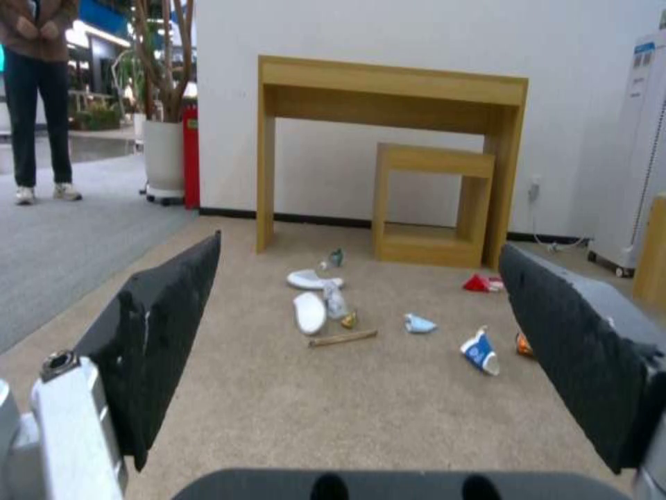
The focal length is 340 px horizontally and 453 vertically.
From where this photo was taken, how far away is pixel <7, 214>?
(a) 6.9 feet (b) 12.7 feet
a
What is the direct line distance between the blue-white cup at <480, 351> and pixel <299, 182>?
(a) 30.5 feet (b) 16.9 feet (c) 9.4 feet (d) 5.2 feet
d
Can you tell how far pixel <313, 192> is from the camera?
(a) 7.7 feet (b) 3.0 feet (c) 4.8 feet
a
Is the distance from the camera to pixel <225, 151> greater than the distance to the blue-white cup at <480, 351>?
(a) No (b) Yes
b
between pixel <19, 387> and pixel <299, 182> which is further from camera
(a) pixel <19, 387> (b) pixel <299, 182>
b
